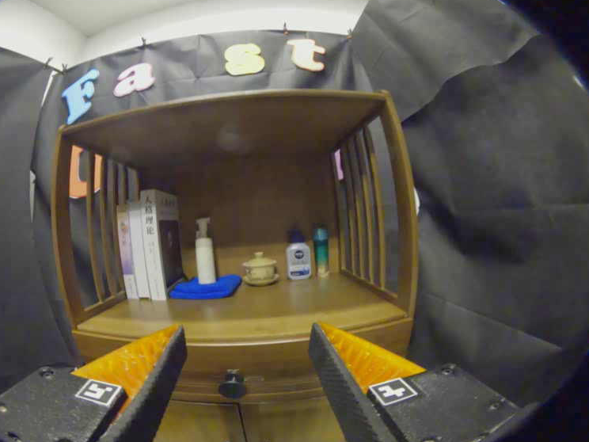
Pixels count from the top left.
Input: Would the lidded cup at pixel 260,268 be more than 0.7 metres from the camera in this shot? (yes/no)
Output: No
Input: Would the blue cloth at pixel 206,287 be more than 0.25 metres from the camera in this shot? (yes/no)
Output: Yes
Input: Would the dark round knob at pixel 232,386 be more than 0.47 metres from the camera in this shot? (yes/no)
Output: No
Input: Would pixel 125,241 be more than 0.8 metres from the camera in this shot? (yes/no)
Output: No
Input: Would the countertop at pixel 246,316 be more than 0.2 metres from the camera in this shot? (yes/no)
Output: Yes
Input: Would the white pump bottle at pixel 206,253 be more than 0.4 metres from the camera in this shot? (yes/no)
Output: Yes
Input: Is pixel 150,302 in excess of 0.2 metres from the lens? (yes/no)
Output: Yes
